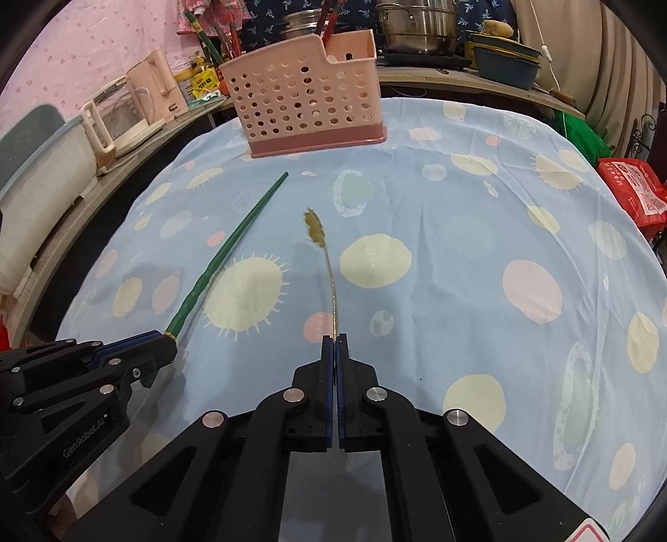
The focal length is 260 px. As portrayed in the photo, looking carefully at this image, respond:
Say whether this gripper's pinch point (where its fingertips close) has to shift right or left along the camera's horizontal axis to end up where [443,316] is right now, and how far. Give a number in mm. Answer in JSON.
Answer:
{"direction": "right", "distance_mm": 59}

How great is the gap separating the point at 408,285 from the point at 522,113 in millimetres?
806

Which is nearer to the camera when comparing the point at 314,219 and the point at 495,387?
the point at 495,387

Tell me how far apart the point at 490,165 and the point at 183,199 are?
0.364m

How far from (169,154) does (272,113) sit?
0.474m

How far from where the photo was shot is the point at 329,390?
84mm

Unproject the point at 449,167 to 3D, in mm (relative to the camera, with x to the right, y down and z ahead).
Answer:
(109, -108, 215)

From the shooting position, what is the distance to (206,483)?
42 millimetres

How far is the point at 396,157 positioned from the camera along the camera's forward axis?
0.237 metres

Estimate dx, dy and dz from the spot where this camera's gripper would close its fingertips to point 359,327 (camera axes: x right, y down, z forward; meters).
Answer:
(0.012, -0.010, 0.012)

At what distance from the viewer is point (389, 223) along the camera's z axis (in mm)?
186

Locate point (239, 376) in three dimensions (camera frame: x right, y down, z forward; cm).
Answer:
(-5.5, 5.5, 13.5)

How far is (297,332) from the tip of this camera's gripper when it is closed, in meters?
0.030

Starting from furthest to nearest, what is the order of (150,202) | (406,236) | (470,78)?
(470,78) → (150,202) → (406,236)

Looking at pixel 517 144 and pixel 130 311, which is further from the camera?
pixel 517 144

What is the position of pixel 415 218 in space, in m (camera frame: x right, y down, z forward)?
(0.060, -0.047, 0.184)

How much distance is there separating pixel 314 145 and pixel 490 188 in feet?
0.679

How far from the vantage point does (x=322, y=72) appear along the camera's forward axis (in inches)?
8.31

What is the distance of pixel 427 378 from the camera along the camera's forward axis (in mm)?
116

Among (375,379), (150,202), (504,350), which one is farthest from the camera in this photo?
(150,202)

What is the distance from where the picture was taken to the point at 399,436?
5.8 cm

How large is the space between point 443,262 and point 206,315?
16.5 cm

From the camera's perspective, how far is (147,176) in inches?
20.44

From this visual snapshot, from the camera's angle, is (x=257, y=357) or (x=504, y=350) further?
(x=257, y=357)

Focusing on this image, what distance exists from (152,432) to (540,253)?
0.291m

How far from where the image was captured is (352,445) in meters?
0.064

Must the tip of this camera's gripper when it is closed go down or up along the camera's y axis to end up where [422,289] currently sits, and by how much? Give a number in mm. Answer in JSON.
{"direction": "up", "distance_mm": 31}
